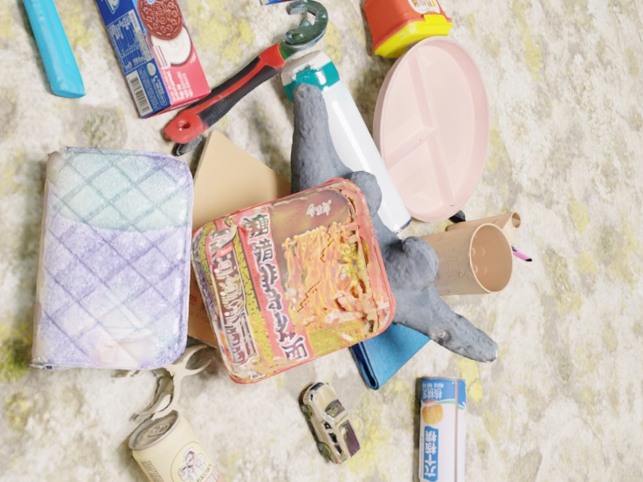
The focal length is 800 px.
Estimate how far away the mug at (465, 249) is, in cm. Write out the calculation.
Edges: (422, 238), (510, 238)
Real size ≈ 10.9 cm
Size in the image = 510 - 422 = 88 px
Depth = focal length · real size / size in the image = 800 · 10.9 / 88 = 99.1 cm
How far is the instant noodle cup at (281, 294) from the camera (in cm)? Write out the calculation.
Edges: (206, 311), (380, 252)
Real size ≈ 18.2 cm
Size in the image = √((380 - 206)² + (311 - 252)²) = 184 px
Depth = focal length · real size / size in the image = 800 · 18.2 / 184 = 79.1 cm
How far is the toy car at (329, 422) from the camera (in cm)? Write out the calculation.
Edges: (311, 384), (345, 460)
Real size ≈ 9.2 cm
Size in the image = √((345 - 311)² + (460 - 384)²) = 83 px
Depth = focal length · real size / size in the image = 800 · 9.2 / 83 = 88.7 cm
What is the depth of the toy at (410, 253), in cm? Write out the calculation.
Edges: (293, 90), (489, 362)
Real size ≈ 36.1 cm
Size in the image = √((489 - 293)² + (362 - 90)²) = 335 px
Depth = focal length · real size / size in the image = 800 · 36.1 / 335 = 86.2 cm
